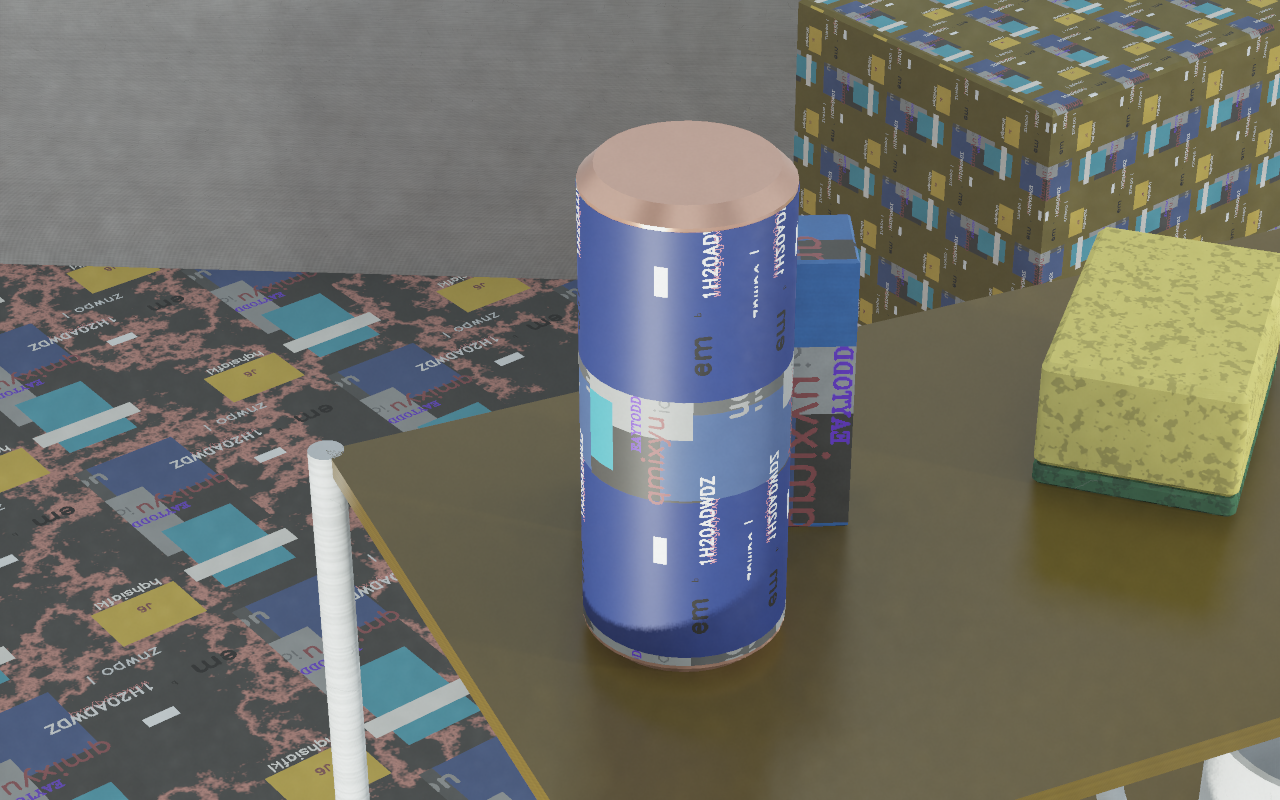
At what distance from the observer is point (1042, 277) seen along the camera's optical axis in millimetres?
2488

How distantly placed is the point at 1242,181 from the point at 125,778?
1.299 m

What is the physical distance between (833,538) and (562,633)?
0.085m

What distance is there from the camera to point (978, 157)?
2.494 m

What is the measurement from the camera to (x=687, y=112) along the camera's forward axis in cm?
349.9

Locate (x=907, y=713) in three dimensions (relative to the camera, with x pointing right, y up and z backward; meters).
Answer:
(0.067, -0.078, -0.657)

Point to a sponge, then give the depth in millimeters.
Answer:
(1160, 372), 721 millimeters

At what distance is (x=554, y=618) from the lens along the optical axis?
69.1 cm

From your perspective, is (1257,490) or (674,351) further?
(1257,490)

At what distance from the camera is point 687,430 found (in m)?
0.628

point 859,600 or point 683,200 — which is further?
point 859,600

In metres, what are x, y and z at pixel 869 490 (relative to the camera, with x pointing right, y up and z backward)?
(0.065, -0.026, -0.743)

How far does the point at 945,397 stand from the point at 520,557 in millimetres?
149

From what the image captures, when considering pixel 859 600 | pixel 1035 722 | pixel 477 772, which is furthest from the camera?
pixel 477 772

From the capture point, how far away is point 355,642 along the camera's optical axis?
31.31 inches

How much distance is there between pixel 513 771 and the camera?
2738mm

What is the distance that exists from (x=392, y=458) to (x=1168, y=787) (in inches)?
14.22

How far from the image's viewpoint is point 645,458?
0.635 m
